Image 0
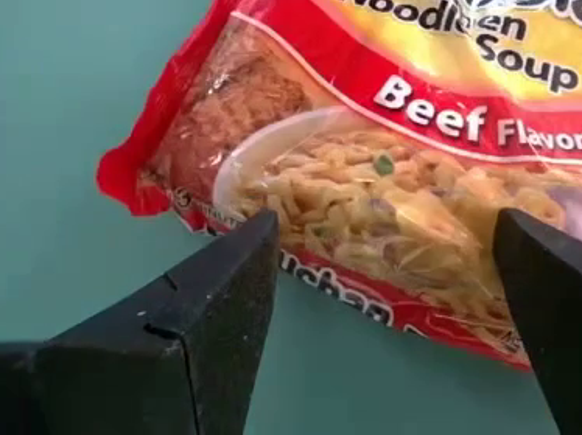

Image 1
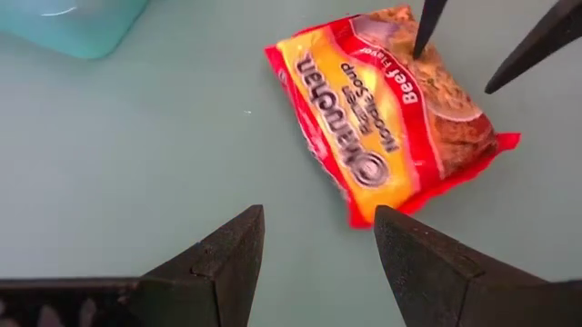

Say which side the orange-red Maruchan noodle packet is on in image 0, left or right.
right
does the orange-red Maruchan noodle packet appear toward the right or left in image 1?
right
